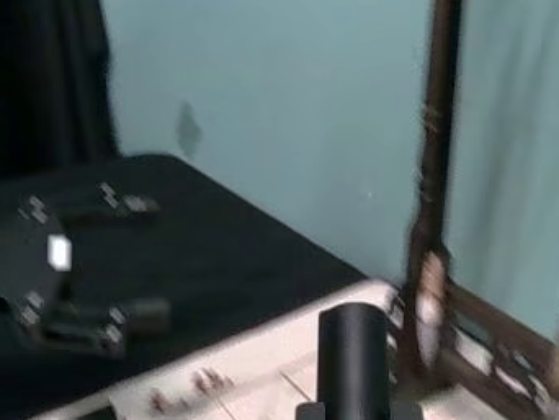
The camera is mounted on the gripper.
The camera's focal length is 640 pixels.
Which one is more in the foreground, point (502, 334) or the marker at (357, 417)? marker at (357, 417)
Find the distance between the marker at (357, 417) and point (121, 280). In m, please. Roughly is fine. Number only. 0.43
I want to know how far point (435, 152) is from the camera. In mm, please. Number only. 333
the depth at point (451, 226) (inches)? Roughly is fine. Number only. 19
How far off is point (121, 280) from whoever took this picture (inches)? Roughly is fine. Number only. 22
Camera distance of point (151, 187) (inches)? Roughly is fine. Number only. 28
